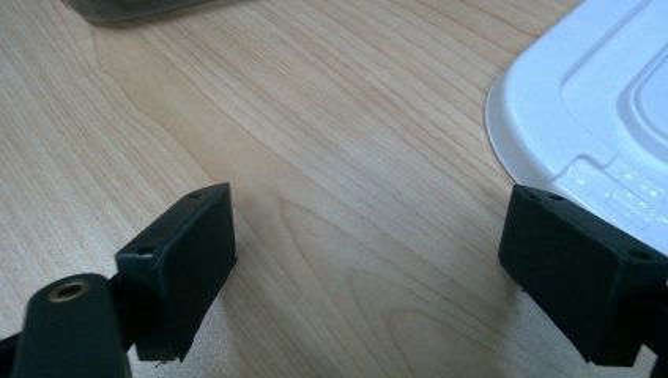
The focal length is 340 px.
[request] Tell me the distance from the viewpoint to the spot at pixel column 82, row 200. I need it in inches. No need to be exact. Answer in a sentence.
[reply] The distance from the camera to the spot at pixel column 82, row 200 is 4 in.
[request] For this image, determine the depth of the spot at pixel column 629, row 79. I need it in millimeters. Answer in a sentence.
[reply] Looking through the camera, the spot at pixel column 629, row 79 is about 124 mm away.
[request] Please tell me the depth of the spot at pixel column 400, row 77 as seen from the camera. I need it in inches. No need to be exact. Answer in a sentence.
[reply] In this image, the depth of the spot at pixel column 400, row 77 is roughly 5 in.
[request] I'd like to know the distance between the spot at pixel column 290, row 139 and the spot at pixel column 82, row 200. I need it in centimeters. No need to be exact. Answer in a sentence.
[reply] The segment joining the spot at pixel column 290, row 139 and the spot at pixel column 82, row 200 has a length of 7 cm.
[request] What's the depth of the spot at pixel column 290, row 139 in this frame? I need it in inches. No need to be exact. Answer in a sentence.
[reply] The z-distance from the camera to the spot at pixel column 290, row 139 is 5 in.
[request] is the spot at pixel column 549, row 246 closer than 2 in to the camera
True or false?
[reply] False.
